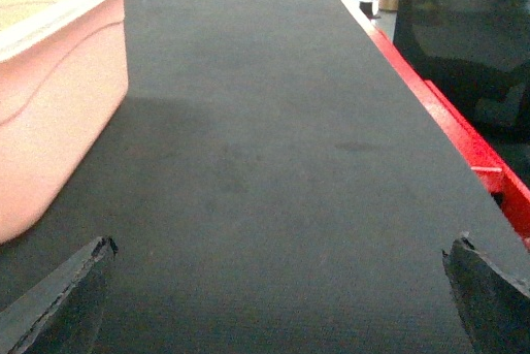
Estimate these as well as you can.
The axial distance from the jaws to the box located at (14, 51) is 143 mm.
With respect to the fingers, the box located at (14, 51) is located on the left.
